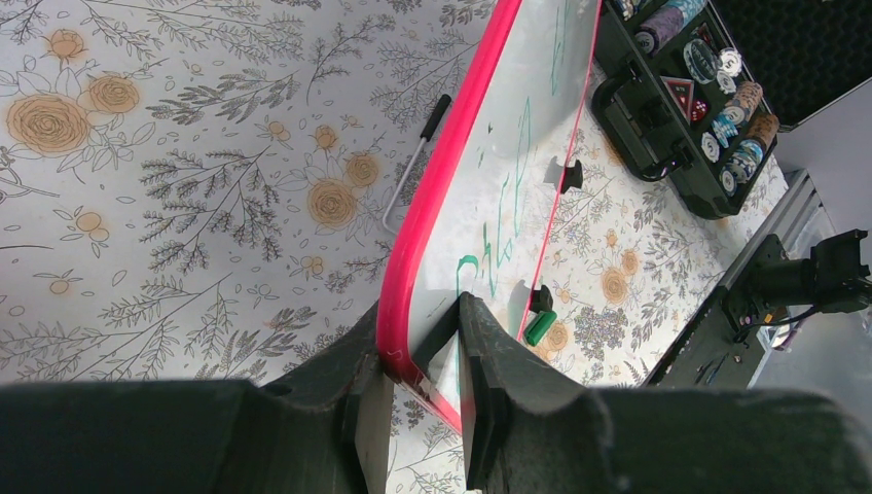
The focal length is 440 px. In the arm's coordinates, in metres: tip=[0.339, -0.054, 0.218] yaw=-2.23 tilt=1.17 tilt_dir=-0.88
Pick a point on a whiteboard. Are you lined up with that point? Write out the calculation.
Whiteboard: pixel (482, 195)
Spot straight below the gripper: (431, 307)
Offset right in the image ≈ 0.008 m
Offset up in the image ≈ 0.034 m
Image right, in the arm's axes = (cos(yaw), sin(yaw)) = (cos(-2.23), sin(-2.23)) = (-0.612, -0.790)
Image up, in the arm's axes = (-sin(yaw), cos(yaw)) = (0.790, -0.612)
Move = offset right * image right + offset up * image up = 0.008 * (-0.612, -0.790) + 0.034 * (0.790, -0.612) = (0.022, -0.027) m
New position = tip + move = (0.339, -0.054) + (0.022, -0.027) = (0.361, -0.081) m
Length of the move = sqrt(0.022^2 + (-0.027)^2) = 0.035 m
Lined up (within 0.02 m)? 0.035 >= 0.02, so no
